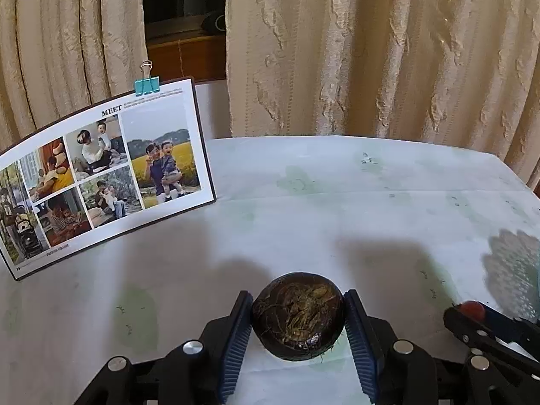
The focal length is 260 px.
Suppose the dark brown round fruit @ (299,311) and the red cherry tomato @ (473,309) were shifted, keeping their distances from the camera, so it looked straight through both. Which would be at the back, the red cherry tomato @ (473,309) or the dark brown round fruit @ (299,311)? the red cherry tomato
To make the red cherry tomato @ (473,309) bump the dark brown round fruit @ (299,311) by a sideways shove, should the shove go leftward or rightward, as the camera sees it? leftward
Assuming the lens faces north, is the red cherry tomato @ (473,309) east or west of the dark brown round fruit @ (299,311)? east
